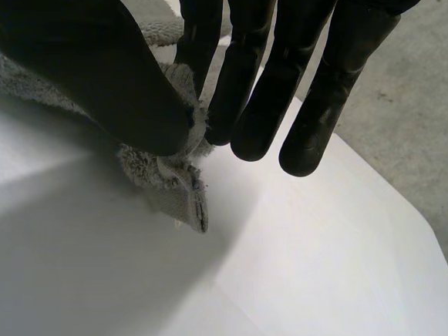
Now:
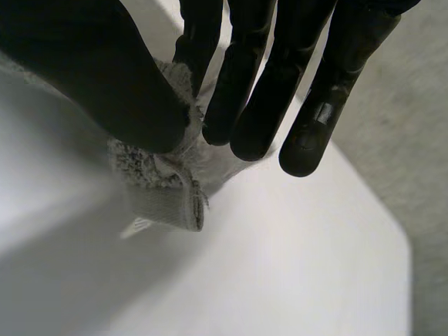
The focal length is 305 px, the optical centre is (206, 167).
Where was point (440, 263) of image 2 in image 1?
out of view
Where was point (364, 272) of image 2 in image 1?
[407, 256]
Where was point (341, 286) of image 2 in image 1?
[393, 275]
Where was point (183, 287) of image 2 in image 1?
[218, 296]
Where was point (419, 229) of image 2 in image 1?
[435, 207]
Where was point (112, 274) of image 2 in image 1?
[101, 288]
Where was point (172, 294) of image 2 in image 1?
[204, 311]
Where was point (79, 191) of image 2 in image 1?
[34, 162]
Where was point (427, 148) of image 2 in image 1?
[432, 117]
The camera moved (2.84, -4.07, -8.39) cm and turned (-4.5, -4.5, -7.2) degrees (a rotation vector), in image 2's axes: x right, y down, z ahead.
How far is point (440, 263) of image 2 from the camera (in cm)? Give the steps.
Same point in image 1: out of view, so can't triangulate
Depth by eye ≈ 63.7 cm
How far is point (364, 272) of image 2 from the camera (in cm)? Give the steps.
Same point in image 1: (407, 256)
Lens distortion: small
Corrected for the turn = (407, 256) rotated by (4.5, 4.5, 7.2) degrees = (426, 261)
Parallax in x = 426 - 364 = 62 px
Pixels from centre = 426 - 206 = 220 px
Depth = (focal length * move right - pixels from centre * move ahead) / parallax = (305 * 2.84 - 220 * (-8.39)) / 62 = (866.2 - (-1845.8)) / 62 = 2712 / 62 = 43.7 cm
